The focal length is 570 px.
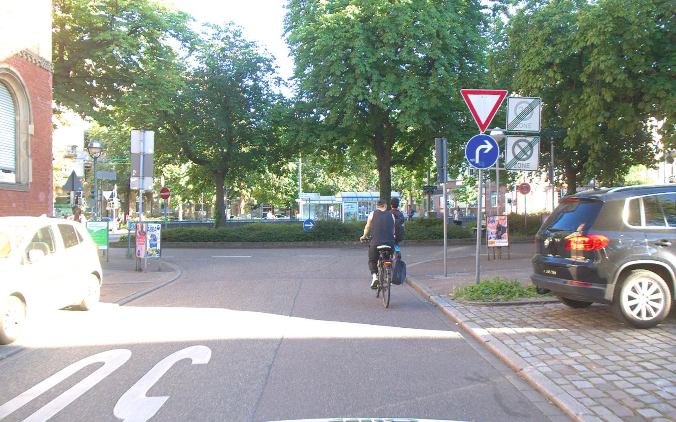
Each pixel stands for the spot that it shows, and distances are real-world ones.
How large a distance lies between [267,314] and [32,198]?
30.1 feet

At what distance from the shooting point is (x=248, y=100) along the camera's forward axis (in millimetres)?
27024

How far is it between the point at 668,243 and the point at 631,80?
1317cm

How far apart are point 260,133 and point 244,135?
2.27 m

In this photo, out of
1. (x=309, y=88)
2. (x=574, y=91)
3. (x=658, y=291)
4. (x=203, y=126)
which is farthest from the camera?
(x=203, y=126)

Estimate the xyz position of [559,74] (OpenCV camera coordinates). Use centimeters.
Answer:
(685, -405, 1803)

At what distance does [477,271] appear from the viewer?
13418 mm

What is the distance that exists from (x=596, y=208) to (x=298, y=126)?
63.7ft

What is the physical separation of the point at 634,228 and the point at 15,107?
1391 cm

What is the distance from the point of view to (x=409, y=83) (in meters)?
23.4

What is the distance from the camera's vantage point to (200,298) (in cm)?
1043

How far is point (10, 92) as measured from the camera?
13.8 metres

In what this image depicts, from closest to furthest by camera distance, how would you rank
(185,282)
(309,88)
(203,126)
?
(185,282) → (309,88) → (203,126)

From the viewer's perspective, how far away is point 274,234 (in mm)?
27117

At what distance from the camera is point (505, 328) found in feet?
23.5

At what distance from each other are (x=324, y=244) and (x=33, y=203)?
45.3 ft

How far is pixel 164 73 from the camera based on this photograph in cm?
2112

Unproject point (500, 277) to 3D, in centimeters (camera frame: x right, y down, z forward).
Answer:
(336, 143, 1212)

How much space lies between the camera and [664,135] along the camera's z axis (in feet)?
57.8

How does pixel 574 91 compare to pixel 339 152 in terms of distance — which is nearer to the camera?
pixel 574 91

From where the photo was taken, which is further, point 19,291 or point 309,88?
point 309,88

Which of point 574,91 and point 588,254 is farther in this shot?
point 574,91

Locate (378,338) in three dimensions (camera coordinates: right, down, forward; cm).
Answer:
(43, 152, 692)
